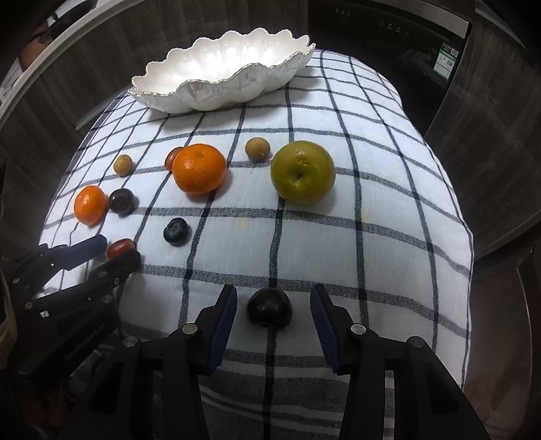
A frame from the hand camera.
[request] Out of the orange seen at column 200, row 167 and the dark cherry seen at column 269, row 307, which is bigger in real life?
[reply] orange
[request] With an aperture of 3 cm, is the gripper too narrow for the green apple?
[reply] yes
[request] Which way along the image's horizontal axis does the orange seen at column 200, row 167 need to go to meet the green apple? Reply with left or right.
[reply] right
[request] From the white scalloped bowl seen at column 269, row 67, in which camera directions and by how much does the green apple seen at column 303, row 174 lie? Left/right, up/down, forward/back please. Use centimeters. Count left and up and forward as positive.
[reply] -2.4, -13.8, -3.7
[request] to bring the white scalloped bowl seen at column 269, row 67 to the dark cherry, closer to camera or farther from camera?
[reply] closer
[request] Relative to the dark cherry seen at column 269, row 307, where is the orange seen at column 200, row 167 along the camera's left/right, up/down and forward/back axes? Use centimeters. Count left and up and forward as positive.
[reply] +5.5, +9.3, +3.8
